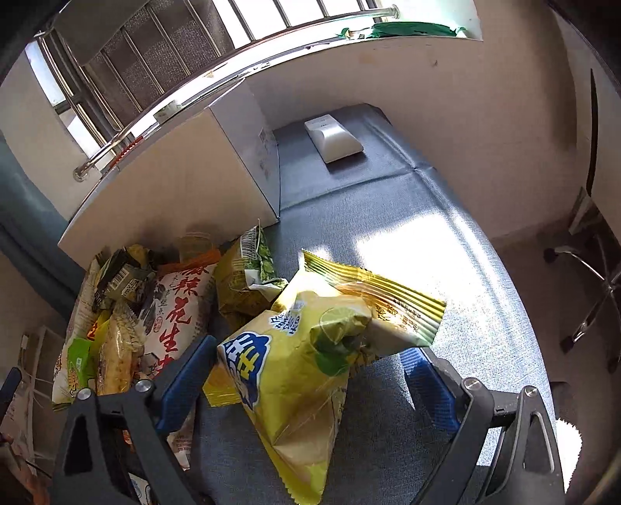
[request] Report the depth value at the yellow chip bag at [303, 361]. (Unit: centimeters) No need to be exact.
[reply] 7 cm
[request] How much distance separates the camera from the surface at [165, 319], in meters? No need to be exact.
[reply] 0.14 m
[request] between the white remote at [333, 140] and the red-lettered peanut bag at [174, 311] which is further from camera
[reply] The white remote
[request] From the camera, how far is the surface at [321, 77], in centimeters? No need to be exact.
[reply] 31 cm
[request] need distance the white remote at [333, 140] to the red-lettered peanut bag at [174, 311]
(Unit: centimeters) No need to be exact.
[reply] 22 cm
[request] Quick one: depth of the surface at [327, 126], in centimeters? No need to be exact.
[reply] 26 cm
